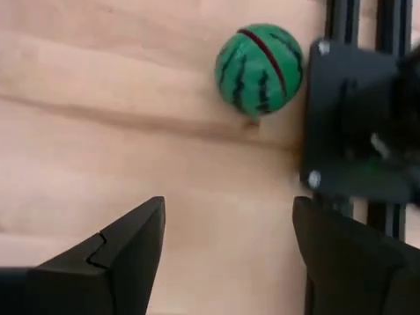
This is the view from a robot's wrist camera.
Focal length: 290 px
For the fingertips to be even with the dark green striped ball at (260, 69), the arm must advance 10.3 cm.
Lining up the fingers on the black bracket at (358, 130) means moving them 10.0 cm right and 0.3 cm up.
Along the gripper's pointing direction, the black bracket at (358, 130) lies ahead of the fingertips by 10.6 cm.
